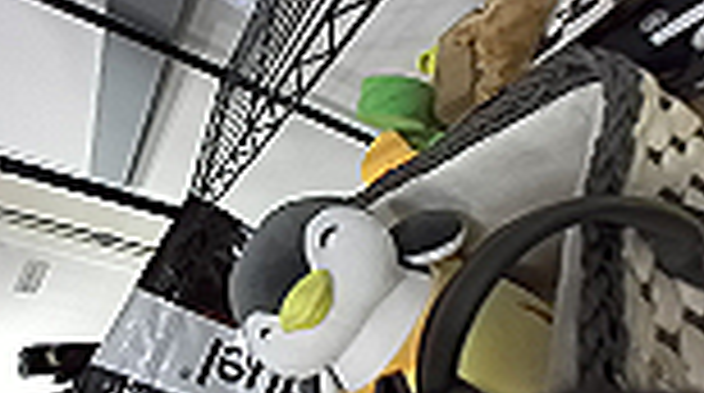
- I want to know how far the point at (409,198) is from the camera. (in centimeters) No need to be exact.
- 31 cm.
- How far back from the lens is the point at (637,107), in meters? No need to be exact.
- 0.19 m.
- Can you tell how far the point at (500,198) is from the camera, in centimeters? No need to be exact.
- 28 cm.
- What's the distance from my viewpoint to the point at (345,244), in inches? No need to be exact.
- 10 in.
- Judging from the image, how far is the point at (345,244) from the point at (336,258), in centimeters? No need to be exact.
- 1 cm.
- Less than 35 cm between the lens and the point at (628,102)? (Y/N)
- Y.
